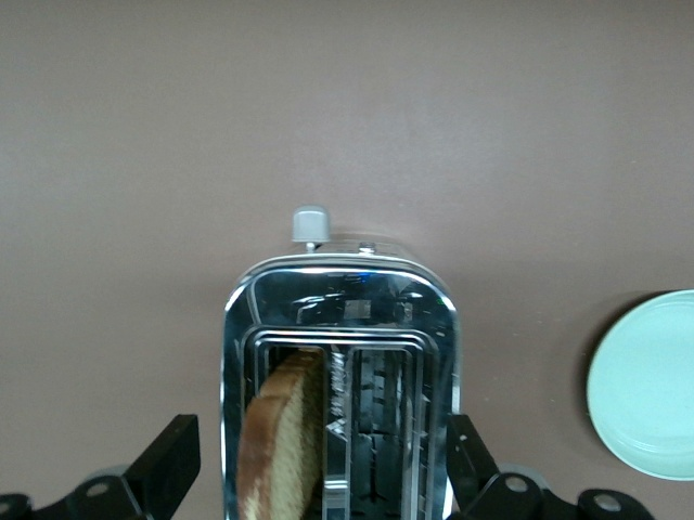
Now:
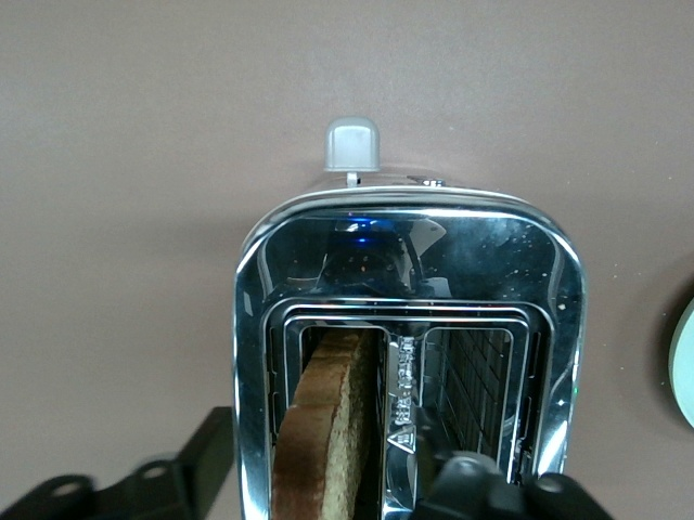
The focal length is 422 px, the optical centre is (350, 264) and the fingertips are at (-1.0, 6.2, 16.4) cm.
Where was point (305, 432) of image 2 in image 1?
[263, 412]
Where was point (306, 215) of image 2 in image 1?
[271, 271]
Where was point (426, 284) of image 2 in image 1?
[350, 318]
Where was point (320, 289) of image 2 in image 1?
[280, 321]
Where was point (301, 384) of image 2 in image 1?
[265, 384]
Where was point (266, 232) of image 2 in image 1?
[245, 282]
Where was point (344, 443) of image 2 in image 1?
[297, 432]
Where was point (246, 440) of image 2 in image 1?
[226, 426]
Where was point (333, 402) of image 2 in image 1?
[284, 396]
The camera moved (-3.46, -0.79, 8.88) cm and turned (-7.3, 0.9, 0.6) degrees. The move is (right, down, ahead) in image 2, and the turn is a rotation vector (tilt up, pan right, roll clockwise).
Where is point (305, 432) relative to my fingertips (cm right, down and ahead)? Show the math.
Same point in image 1: (263, 412)
Lens distortion: small
With the camera's turn undone = (263, 412) rotated by (7.3, -0.9, -0.6) degrees = (260, 355)
Disparity in y = 355 - 432 = -77 px
Pixels from centre = 355 - 264 = 91 px
Depth = (focal length * move down - pixels from centre * move ahead) / disparity = (422 * (-0.79) - 91 * 8.88) / (-77) = (-333.38 - 808.08) / (-77) = -1141.46 / (-77) = 14.8 cm
Right of the camera = (x - centre x) * depth / focal length = (305 - 350) * 14.8 / 422 = -1.6 cm
Down from the camera = (y - centre y) * depth / focal length = (432 - 264) * 14.8 / 422 = 5.9 cm
Offset = (right, down, depth) - fingertips = (-1.6, 5.9, 14.8) - (-1.0, 6.2, 16.4) = (-0.6, -0.3, -1.6) cm
Between the fingers? yes
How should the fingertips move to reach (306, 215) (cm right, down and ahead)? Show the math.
Same point in image 1: (271, 271)
Lens distortion: small
With the camera's turn undone = (271, 271) rotated by (7.3, -0.9, -0.6) degrees = (263, 218)
Disparity in x = 263 - 306 = -43 px
Pixels from centre = 263 - 350 = -87 px
Depth = (focal length * move right - pixels from centre * move ahead) / disparity = (422 * (-3.46) - (-87) * 8.88) / (-43) = (-1460.12 - (-772.56)) / (-43) = -687.56 / (-43) = 16.0 cm
Right of the camera = (x - centre x) * depth / focal length = (306 - 350) * 16.0 / 422 = -1.7 cm
Down from the camera = (y - centre y) * depth / focal length = (215 - 264) * 16.0 / 422 = -1.9 cm
Offset = (right, down, depth) - fingertips = (-1.7, -1.9, 16.0) - (-1.0, 6.2, 16.4) = (-0.7, -8.1, -0.4) cm
Between the fingers? no
